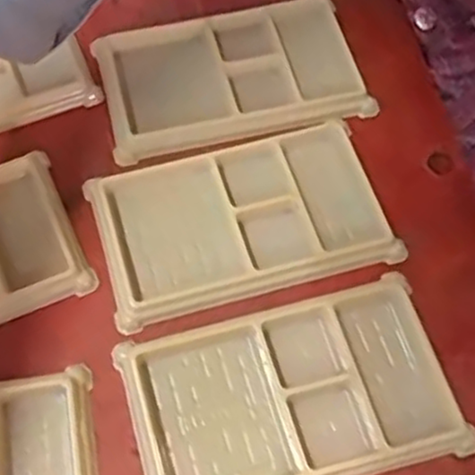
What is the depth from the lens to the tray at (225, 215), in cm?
32.9
